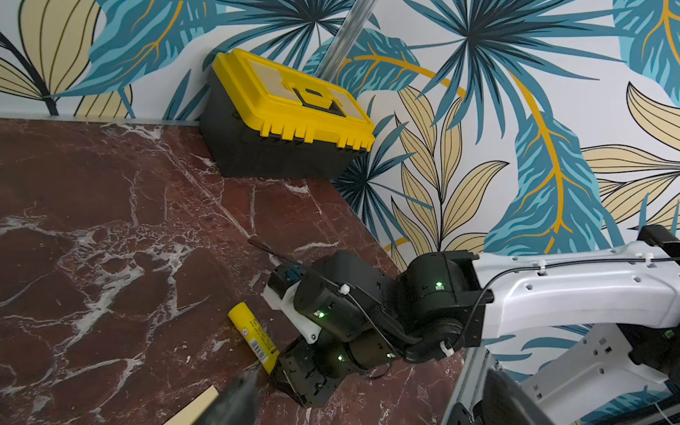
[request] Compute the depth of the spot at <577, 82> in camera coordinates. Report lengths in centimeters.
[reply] 57.4 centimeters.
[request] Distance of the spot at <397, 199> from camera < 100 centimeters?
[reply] Yep.
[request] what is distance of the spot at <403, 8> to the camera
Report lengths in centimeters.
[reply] 74.0 centimeters.
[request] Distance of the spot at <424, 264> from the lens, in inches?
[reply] 12.9 inches.
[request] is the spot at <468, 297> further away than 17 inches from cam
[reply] Nope.
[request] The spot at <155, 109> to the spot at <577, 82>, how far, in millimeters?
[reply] 815 millimeters.
